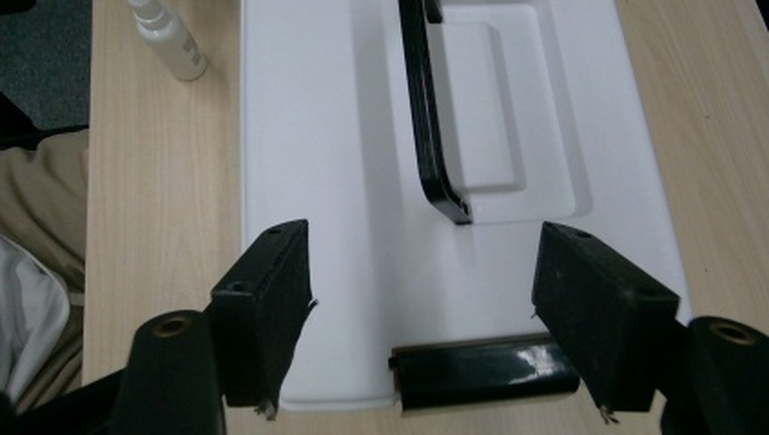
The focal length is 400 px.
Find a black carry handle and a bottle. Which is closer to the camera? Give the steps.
Black carry handle: pixel (445, 196), depth ≈ 12.5 cm
Bottle: pixel (164, 31), depth ≈ 27.9 cm
Compare the depths: 12.5 < 27.9
Closer to the camera: black carry handle
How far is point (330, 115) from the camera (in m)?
0.17
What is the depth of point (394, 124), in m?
0.17
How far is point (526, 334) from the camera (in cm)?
14.9
